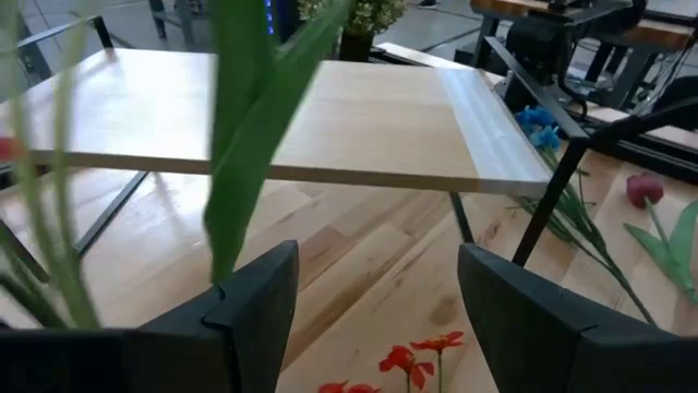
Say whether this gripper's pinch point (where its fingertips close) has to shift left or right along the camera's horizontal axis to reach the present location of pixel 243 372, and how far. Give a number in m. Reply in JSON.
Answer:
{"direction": "left", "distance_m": 0.031}

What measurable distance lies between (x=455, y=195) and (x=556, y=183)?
0.22 meters

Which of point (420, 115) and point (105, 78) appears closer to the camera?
point (420, 115)

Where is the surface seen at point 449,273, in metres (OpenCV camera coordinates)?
(0.097, 0.073, 0.348)

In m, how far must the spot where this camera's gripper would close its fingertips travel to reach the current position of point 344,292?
0.23

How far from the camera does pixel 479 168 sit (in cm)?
23.0

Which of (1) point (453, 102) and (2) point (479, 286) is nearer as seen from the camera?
(2) point (479, 286)

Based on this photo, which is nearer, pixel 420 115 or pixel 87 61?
pixel 420 115

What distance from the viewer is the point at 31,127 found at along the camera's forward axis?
243 millimetres

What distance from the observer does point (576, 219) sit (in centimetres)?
37.9

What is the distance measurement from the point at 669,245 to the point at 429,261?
0.837ft

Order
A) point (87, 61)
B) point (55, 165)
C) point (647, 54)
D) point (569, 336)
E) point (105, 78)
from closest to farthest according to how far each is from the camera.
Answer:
1. point (569, 336)
2. point (55, 165)
3. point (105, 78)
4. point (87, 61)
5. point (647, 54)

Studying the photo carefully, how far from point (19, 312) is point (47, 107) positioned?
0.17 metres

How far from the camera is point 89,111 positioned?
10.44 inches

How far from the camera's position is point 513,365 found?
7.9 cm

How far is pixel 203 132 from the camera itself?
249 mm

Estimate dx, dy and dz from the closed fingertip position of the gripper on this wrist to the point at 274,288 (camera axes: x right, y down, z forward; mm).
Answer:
(-28, 2, -28)

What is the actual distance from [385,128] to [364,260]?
14.7cm

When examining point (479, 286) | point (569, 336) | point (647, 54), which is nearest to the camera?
point (569, 336)

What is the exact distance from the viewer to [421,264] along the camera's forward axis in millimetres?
355

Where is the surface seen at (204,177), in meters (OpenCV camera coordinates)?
(-0.188, -0.028, 0.452)

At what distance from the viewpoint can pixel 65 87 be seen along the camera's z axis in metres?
0.29

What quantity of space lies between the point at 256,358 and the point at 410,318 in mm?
256

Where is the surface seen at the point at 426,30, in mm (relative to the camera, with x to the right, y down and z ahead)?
(866, -1935, 4017)

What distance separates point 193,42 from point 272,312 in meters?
3.76

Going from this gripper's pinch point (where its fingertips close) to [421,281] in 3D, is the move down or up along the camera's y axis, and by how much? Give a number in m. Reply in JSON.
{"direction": "down", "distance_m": 0.059}

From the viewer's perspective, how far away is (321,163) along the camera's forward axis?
0.745ft
